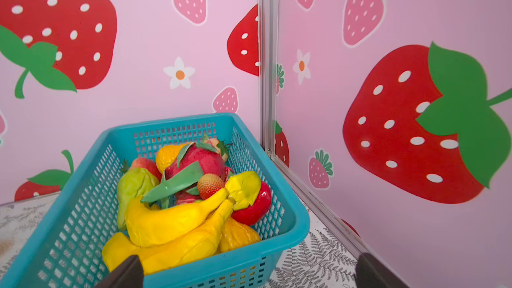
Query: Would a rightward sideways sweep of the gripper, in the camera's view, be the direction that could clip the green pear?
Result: no
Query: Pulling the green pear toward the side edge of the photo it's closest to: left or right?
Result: left
